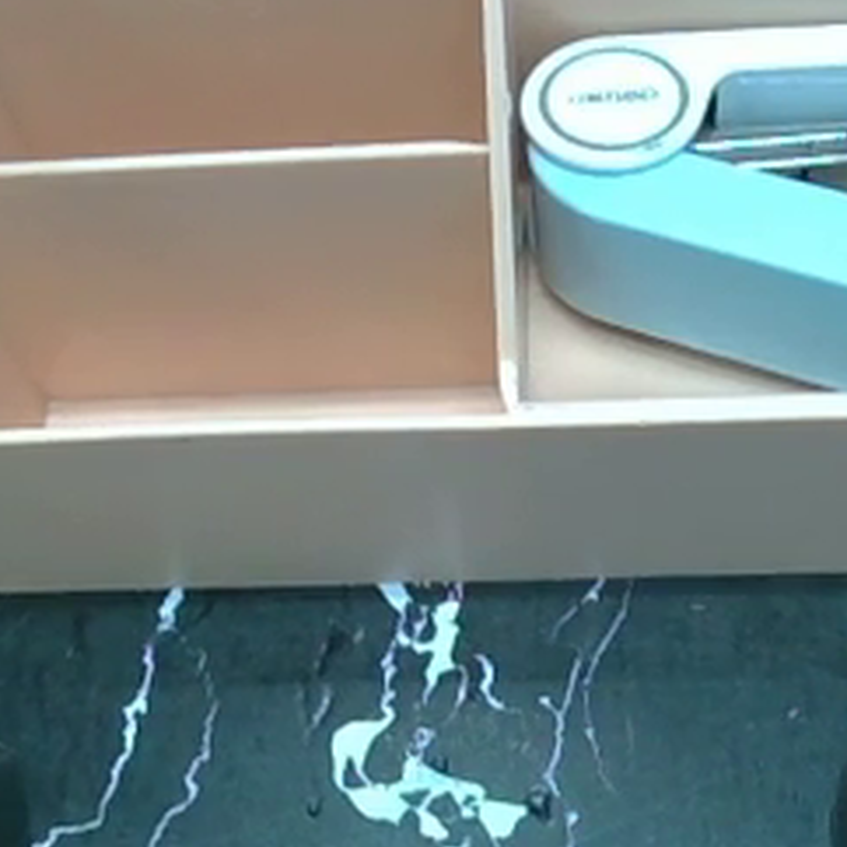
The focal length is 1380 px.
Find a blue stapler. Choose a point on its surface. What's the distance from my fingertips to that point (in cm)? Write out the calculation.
Where the fingertips would meet: pixel (428, 770), depth ≈ 14.9 cm
Blue stapler: pixel (729, 180), depth ≈ 18.6 cm
Ahead = object depth - fingertip depth = 18.6 - 14.9 = 3.7 cm
Right of the fingertips ≈ 3.9 cm
Down from the fingertips ≈ -7.5 cm
Straight-line distance = √(ahead² + right² + down²) = √(3.7² + 3.9² + (-7.5)²) = 9.2 cm
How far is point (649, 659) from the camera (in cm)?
21.1
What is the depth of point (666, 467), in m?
0.190
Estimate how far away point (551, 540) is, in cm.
20.7
